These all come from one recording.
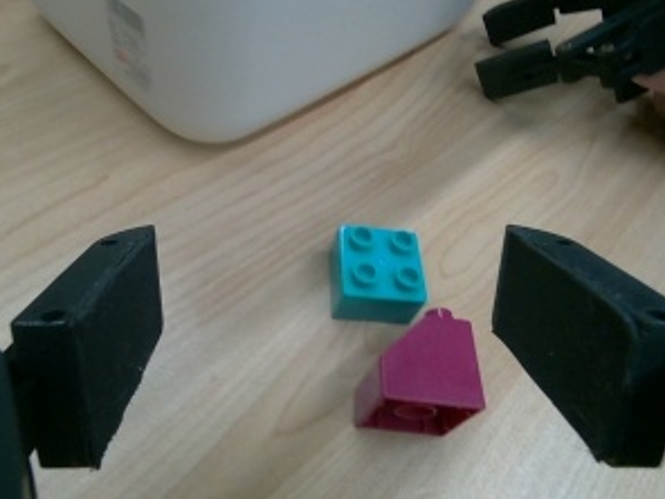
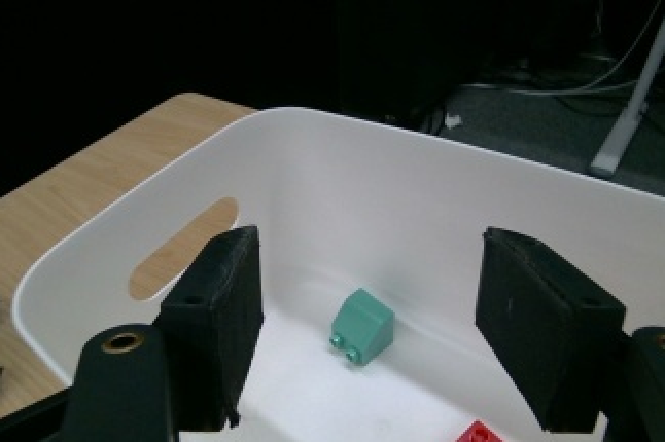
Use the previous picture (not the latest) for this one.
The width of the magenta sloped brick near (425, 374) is 33 millimeters.
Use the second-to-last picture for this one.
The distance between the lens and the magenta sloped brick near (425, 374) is 145 millimeters.
